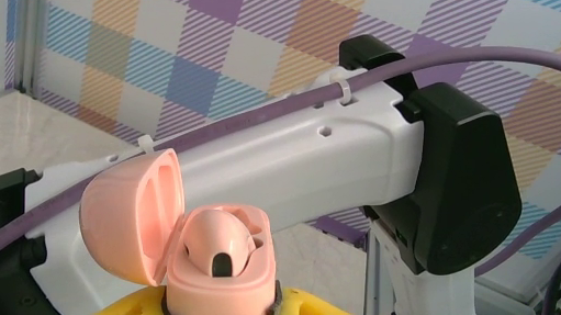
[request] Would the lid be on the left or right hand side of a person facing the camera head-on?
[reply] right
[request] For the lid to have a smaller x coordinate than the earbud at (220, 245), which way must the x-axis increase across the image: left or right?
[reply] right
